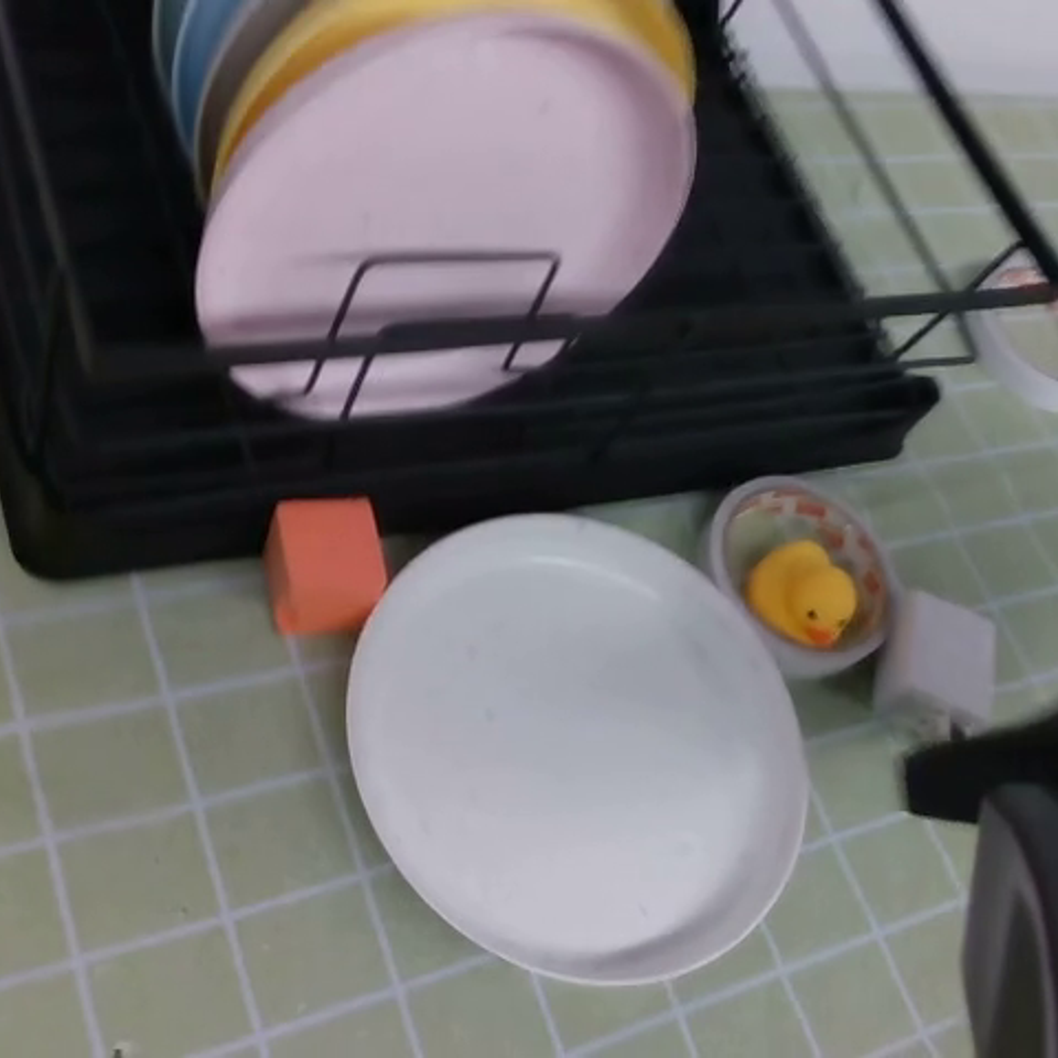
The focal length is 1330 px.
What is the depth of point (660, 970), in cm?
50.0
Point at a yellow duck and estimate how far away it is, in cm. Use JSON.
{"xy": [801, 594], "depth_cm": 58.6}
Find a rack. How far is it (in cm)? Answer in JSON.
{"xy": [748, 362], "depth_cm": 65.0}
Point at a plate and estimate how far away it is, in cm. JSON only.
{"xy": [576, 748], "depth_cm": 54.4}
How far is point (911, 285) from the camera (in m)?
0.794
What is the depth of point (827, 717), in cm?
59.7
